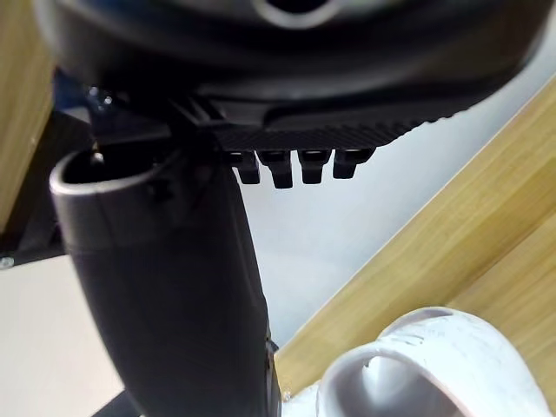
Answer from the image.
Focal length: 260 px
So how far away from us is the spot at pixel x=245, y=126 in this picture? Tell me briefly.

Depth: 6.2cm.

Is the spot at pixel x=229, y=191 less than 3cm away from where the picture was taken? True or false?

False.

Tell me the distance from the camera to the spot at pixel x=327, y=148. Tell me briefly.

Close to 8.0cm.

